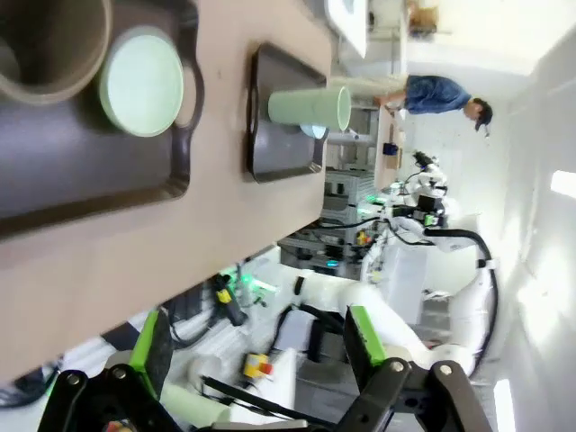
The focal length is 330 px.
Putting the pale green cup seen at (310,107) and the tan cup seen at (49,46) in a lunchbox without changing their sideways order in the image, on which side does the pale green cup seen at (310,107) end up: right or left? -> right
Approaching the pale green cup seen at (310,107) to sweep it over to the tan cup seen at (49,46): come at it from the left or right, in camera terms? -> right
A list sorted from nearest to farthest from the camera puts the pale green cup seen at (310,107) before the tan cup seen at (49,46). Is that order correct or wrong? -> wrong
